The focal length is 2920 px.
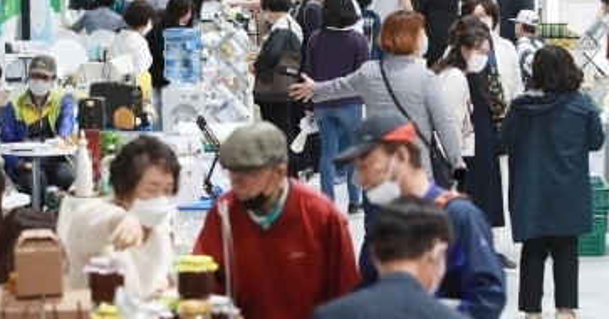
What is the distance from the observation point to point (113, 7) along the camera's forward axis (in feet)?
82.5

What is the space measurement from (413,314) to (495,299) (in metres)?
1.63

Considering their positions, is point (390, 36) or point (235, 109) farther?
point (235, 109)

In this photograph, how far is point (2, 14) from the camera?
23201mm

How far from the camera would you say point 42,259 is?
26.5 feet

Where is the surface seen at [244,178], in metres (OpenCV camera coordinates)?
(-0.17, 0.05, 8.24)

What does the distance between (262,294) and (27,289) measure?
733 mm

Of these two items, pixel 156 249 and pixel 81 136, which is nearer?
pixel 156 249

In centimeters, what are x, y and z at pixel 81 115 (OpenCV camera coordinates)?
(-116, -23, 1521)

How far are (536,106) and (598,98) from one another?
3.41m

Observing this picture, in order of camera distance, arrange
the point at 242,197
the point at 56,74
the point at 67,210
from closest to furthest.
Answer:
the point at 242,197 → the point at 67,210 → the point at 56,74

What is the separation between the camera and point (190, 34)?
18353 millimetres

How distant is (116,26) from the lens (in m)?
22.6

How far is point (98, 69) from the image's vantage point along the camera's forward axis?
705 inches

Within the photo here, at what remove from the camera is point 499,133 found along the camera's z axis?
568 inches

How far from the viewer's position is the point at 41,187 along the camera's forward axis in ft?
51.7

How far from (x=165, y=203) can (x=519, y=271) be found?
6.91 m

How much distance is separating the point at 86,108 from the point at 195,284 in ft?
22.7

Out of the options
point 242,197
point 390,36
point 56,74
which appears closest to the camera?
point 242,197

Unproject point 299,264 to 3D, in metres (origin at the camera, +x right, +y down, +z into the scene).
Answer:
(-0.01, 0.30, 8.35)

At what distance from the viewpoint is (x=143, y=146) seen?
8.69 m

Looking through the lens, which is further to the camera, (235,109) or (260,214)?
(235,109)

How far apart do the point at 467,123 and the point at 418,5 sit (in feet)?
32.4
